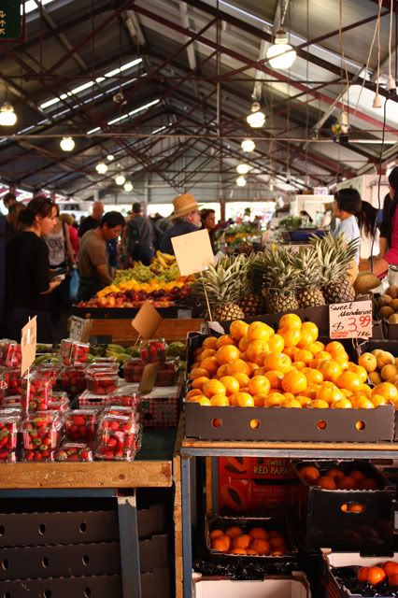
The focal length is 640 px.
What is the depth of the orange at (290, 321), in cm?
245.2
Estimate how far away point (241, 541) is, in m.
2.55
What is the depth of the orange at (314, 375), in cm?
218.3
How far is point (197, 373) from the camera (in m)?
2.32
